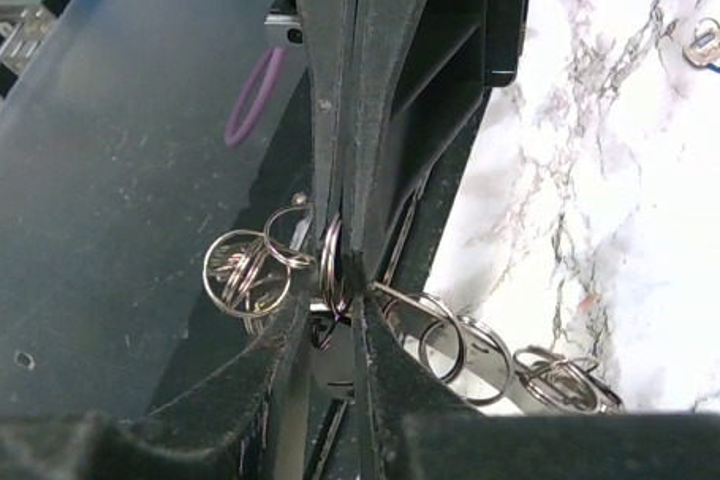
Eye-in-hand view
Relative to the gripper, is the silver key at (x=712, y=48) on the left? No.
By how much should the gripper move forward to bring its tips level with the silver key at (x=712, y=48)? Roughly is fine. 23 cm.
